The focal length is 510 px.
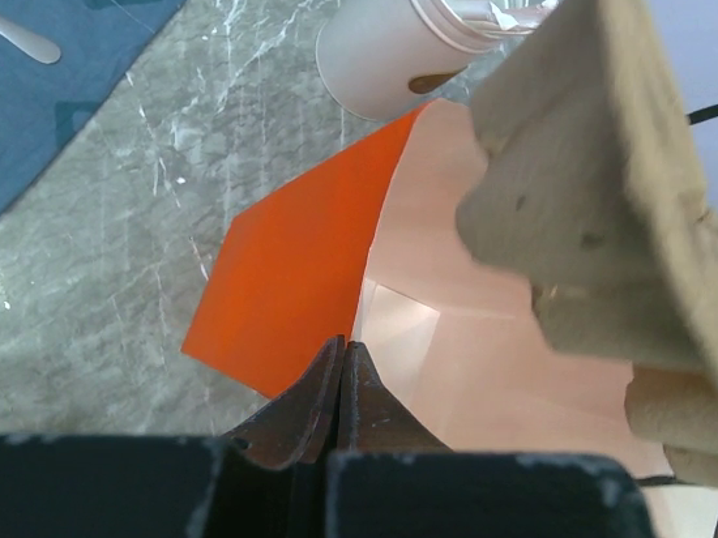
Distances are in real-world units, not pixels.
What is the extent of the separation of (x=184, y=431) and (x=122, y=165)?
19.8cm

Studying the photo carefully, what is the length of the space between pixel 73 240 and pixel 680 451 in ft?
1.193

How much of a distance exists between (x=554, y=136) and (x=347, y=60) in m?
0.371

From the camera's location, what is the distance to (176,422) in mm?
366

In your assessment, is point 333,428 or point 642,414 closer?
point 333,428

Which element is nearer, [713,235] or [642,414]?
[713,235]

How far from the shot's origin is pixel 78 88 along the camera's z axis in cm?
36.2

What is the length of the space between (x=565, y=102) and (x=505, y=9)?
0.856 feet

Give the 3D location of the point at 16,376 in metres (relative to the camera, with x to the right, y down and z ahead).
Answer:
(-0.217, 0.068, 0.322)

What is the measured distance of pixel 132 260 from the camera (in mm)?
366

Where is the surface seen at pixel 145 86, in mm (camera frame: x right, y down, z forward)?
(-160, -136, 388)

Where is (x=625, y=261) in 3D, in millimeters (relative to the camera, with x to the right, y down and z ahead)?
(48, -1, 90)

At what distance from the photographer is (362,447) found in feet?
0.238

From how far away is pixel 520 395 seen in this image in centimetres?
31.2

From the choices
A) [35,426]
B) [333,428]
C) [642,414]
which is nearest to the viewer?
[333,428]

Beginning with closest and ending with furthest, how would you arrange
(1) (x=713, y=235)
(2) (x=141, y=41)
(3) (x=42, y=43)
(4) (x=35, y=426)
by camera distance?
(1) (x=713, y=235), (4) (x=35, y=426), (3) (x=42, y=43), (2) (x=141, y=41)

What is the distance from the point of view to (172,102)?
1.301 ft

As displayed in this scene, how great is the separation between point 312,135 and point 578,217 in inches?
15.24

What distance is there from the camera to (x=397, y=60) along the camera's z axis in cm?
40.1

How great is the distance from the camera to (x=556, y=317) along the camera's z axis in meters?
0.130

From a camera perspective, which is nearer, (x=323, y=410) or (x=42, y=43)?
(x=323, y=410)

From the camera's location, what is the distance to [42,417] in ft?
1.068

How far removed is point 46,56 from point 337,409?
1.226 feet
